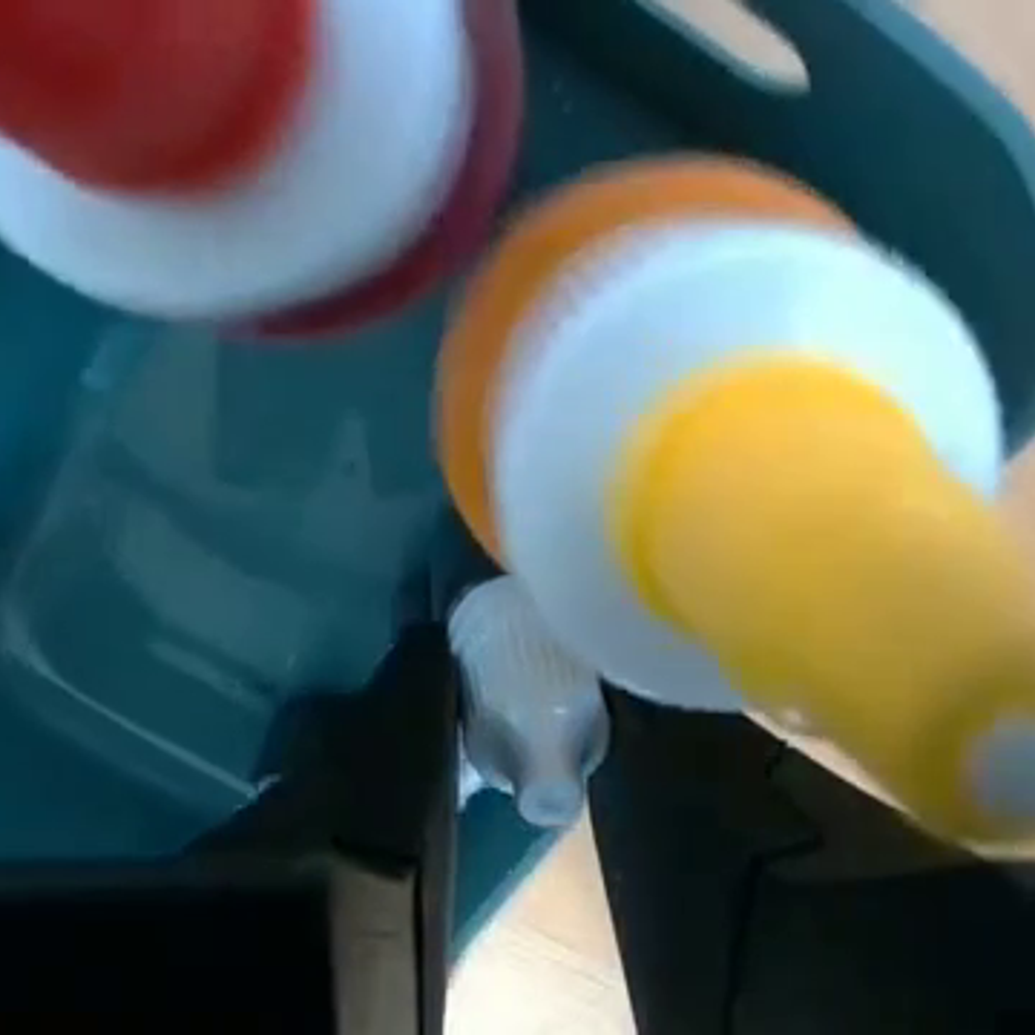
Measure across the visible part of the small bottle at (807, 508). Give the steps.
Real size ≈ 2.5 cm
Endpoints: (659, 701), (957, 316)
Size in the image = √((957 − 659)² + (701 − 316)²) = 487 px
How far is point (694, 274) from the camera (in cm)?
4.5
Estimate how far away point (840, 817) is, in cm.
6.3
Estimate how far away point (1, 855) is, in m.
0.141
